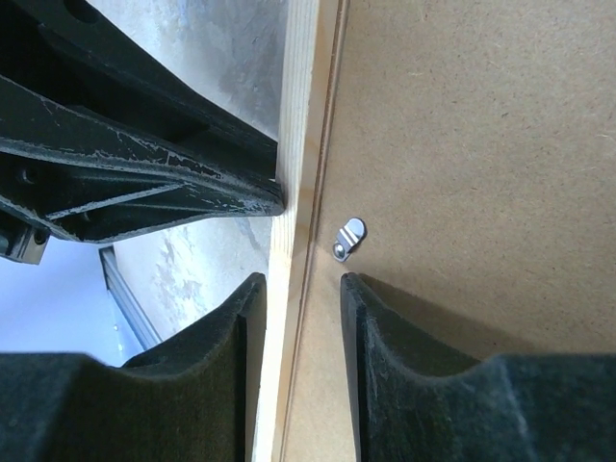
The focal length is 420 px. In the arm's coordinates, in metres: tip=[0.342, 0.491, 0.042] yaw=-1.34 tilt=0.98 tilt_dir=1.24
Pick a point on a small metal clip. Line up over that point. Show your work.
Small metal clip: at (352, 231)
Where the gripper would land: (333, 268)
Offset right in the image ≈ 0.009 m
Offset up in the image ≈ 0.018 m
Image right, in the arm's axes = (cos(yaw), sin(yaw)) = (cos(-1.34), sin(-1.34)) = (0.229, -0.973)
Image up, in the arm's axes = (-sin(yaw), cos(yaw)) = (0.973, 0.229)
Move = offset right × image right + offset up × image up = 0.009 × (0.229, -0.973) + 0.018 × (0.973, 0.229) = (0.020, -0.005) m
Goal = tip + move = (0.342, 0.491) + (0.020, -0.005) = (0.362, 0.486) m
Length of the move = √(0.020² + (-0.005)²) = 0.021 m
Already lined up (within 0.02 m)? 0.021 ≥ 0.02, so no
